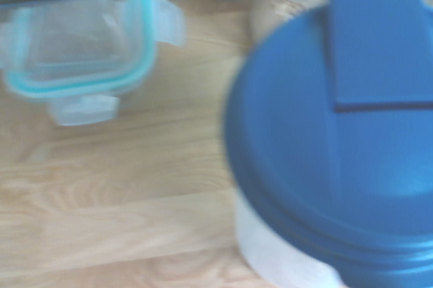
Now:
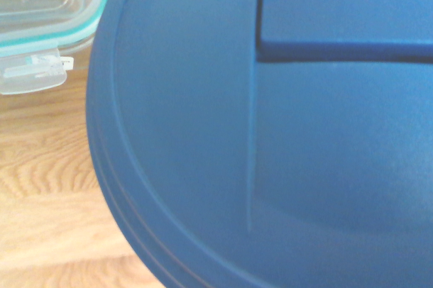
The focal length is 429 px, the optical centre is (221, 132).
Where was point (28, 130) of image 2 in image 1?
[75, 156]
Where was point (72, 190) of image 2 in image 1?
[110, 204]
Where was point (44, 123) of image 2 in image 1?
[88, 150]
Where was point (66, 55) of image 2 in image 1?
[114, 96]
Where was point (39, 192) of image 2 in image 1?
[83, 206]
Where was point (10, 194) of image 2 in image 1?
[59, 207]
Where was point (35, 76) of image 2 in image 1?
[89, 111]
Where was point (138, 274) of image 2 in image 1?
[164, 275]
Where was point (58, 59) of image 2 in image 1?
[107, 99]
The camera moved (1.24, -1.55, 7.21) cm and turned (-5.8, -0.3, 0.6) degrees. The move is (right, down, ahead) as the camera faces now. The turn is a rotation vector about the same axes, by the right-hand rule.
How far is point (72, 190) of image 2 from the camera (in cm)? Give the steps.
In image 1: (110, 204)
Lens distortion: small
Corrected for the turn = (110, 204) rotated by (5.8, 0.3, -0.6) degrees = (114, 161)
Shift in x = 114 - 72 = 42 px
Pixels from centre = 114 - 221 = -107 px
Depth = (focal length * move right - pixels from centre * move ahead) / shift = (429 * 1.24 - (-107) * 7.21) / 42 = (531.96 - (-771.47)) / 42 = 1303.43 / 42 = 31.0 cm
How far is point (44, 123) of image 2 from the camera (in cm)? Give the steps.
In image 1: (88, 150)
Lens distortion: small
Corrected for the turn = (88, 150) rotated by (5.8, 0.3, -0.6) degrees = (90, 108)
Shift in x = 90 - 44 = 46 px
Pixels from centre = 90 - 221 = -131 px
Depth = (focal length * move right - pixels from centre * move ahead) / shift = (429 * 1.24 - (-131) * 7.21) / 46 = (531.96 - (-944.51)) / 46 = 1476.47 / 46 = 32.1 cm
